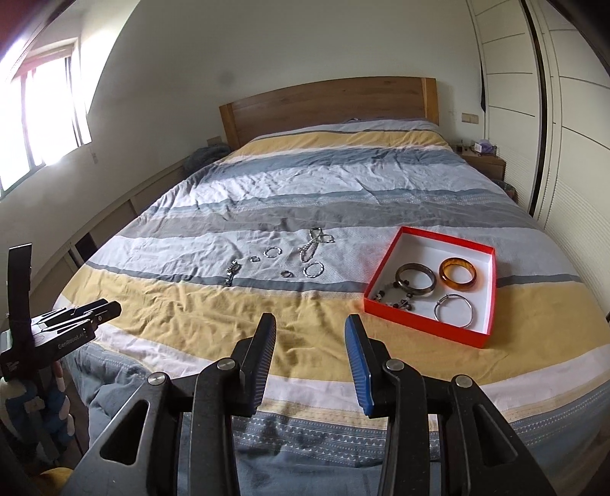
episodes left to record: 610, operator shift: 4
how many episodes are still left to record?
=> 610 episodes
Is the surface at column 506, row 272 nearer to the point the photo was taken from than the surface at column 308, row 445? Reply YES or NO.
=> NO.
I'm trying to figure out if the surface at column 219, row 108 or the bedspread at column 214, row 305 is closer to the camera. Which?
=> The bedspread at column 214, row 305.
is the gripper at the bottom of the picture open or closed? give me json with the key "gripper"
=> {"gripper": "open"}
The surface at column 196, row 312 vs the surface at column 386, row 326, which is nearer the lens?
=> The surface at column 386, row 326.
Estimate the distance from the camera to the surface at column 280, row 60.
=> Roughly 142.6 cm.
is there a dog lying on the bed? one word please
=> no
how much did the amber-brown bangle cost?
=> i can't tell its price from a photo.
